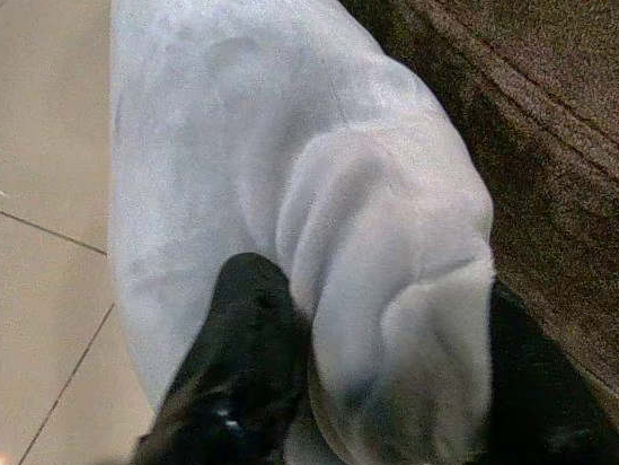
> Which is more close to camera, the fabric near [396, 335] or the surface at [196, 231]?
The fabric near [396, 335].
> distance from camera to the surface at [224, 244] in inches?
4.2in.
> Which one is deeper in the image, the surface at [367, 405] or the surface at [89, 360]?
The surface at [89, 360].
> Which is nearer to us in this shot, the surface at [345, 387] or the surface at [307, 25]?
The surface at [345, 387].
